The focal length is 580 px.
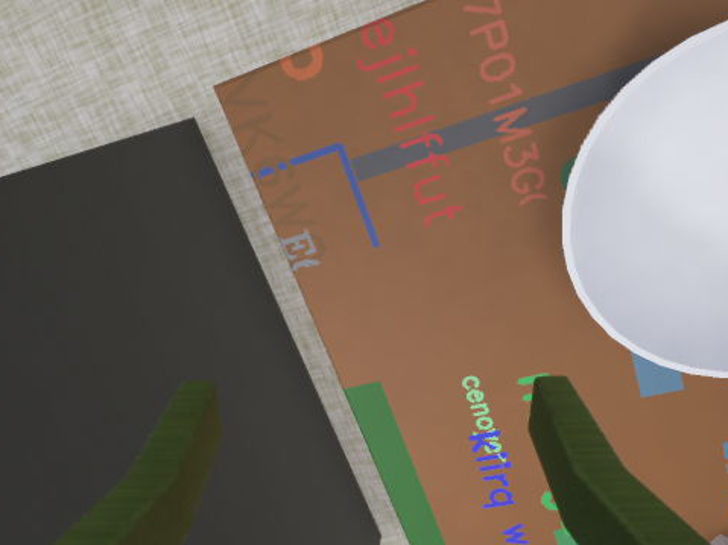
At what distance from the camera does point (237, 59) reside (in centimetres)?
90.6

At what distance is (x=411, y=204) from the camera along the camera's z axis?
279mm

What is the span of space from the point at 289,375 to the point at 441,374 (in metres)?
0.746

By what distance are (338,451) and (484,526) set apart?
824 millimetres

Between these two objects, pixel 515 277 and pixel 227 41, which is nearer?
pixel 515 277

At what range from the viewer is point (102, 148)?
28.15 inches

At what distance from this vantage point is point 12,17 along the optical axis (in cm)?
94.1

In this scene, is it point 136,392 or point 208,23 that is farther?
point 208,23

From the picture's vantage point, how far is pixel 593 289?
243 millimetres

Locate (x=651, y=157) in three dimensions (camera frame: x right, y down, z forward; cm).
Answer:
(12.3, -5.0, 24.9)

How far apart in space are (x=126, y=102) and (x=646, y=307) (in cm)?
92.2

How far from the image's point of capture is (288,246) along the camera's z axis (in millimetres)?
298

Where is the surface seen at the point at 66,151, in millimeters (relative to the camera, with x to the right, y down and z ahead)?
(-515, -210, 1014)

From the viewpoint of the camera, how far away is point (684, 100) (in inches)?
9.28

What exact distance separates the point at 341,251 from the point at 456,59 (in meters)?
0.105

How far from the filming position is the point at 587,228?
0.247 m
